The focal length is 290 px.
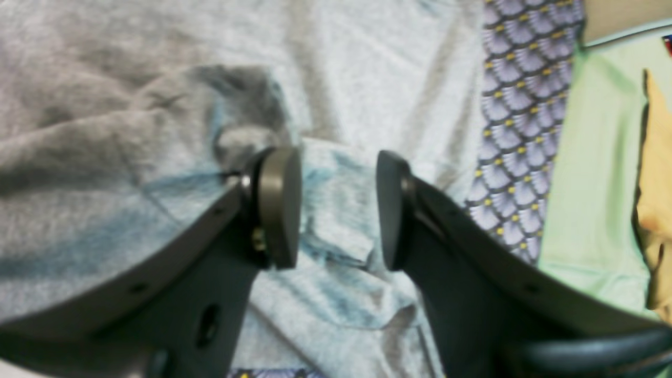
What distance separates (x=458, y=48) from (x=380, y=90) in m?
0.093

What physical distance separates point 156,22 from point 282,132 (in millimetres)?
93

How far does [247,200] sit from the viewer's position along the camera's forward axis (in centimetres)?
8.6

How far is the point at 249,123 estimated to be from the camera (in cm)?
18.0

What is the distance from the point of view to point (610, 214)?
14.56 inches

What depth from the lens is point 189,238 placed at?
72mm

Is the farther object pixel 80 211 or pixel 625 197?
pixel 625 197

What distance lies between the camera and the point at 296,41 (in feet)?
0.641

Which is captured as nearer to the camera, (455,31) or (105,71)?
(105,71)

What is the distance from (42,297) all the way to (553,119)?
16.55 inches

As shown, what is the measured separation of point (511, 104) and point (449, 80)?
7.8 cm

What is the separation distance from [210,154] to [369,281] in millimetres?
140

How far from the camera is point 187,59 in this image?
17.0cm

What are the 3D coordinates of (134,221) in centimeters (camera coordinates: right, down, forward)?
(-11.1, 1.8, 15.7)

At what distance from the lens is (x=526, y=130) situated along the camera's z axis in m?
0.283

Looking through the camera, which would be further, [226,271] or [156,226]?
[156,226]

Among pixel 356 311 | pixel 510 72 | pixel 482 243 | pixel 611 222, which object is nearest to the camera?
pixel 482 243

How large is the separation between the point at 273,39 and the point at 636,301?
1.911 feet

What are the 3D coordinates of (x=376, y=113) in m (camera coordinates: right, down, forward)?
(0.030, -0.059, 0.221)

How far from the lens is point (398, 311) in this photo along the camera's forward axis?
22.2 centimetres

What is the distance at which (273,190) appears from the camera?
3.36 inches

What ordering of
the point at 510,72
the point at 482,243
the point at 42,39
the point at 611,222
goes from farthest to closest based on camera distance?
the point at 611,222 > the point at 510,72 > the point at 42,39 > the point at 482,243

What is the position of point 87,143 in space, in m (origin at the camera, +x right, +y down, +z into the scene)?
(-0.130, -0.024, 0.148)
